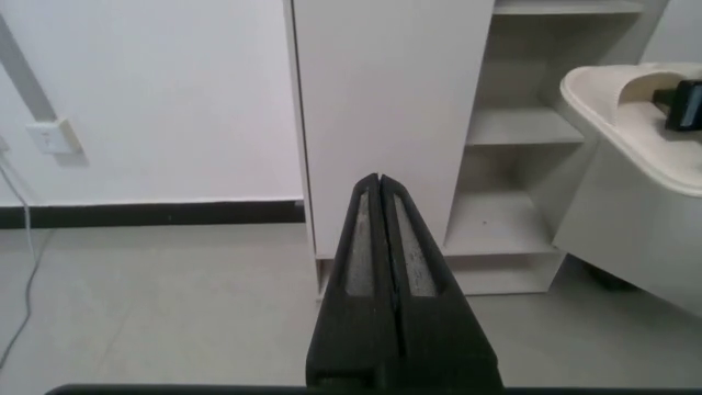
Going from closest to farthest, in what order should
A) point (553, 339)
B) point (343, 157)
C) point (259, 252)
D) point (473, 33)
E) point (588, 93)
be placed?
point (588, 93), point (473, 33), point (343, 157), point (553, 339), point (259, 252)

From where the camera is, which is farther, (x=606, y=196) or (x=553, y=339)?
(x=553, y=339)

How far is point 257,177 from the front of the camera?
711mm

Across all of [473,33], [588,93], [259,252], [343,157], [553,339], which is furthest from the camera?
[259,252]

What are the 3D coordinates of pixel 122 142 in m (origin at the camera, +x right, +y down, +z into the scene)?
(-0.415, -0.109, 0.659)

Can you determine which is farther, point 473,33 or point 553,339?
point 553,339

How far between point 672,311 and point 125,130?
102.6cm

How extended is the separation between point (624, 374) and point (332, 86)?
0.606 m

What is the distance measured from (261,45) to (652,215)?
1.964 feet

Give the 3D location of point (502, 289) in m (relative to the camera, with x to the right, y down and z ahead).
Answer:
(0.280, 0.158, 0.641)

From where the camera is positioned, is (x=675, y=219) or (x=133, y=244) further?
(x=133, y=244)

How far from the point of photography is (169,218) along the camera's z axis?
2.453 feet

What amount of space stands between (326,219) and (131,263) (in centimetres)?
43.9

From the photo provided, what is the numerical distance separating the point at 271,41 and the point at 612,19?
1.548ft

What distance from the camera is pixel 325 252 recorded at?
543 mm

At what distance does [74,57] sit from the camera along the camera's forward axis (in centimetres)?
57.4

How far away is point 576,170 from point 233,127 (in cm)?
56.0

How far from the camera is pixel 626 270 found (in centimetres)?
49.1

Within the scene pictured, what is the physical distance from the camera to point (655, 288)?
472 mm

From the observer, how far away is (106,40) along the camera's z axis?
56.1 cm

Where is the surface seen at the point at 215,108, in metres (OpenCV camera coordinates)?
(-0.231, -0.164, 0.630)

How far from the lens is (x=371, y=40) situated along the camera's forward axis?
0.363 metres

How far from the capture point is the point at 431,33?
0.363 m
